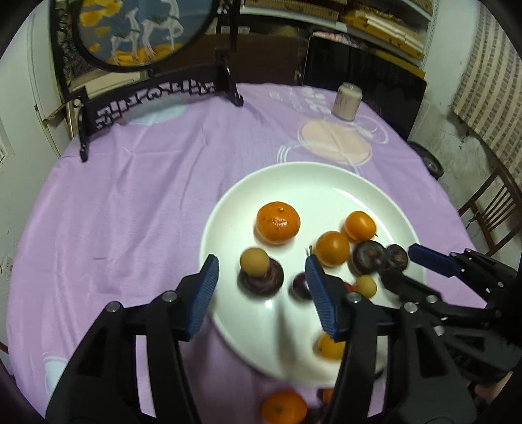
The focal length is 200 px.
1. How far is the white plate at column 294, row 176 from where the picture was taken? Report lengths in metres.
Estimated at 0.253 metres.
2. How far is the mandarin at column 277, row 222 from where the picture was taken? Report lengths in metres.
Estimated at 0.189 metres.
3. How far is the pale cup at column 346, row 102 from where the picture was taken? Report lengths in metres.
Estimated at 0.407 metres.
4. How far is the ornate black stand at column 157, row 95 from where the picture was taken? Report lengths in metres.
Estimated at 0.355 metres.
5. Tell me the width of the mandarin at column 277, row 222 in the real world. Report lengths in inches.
I'd say 1.7 inches.
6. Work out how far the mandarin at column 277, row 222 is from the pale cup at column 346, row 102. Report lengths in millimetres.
Just about 398 millimetres.
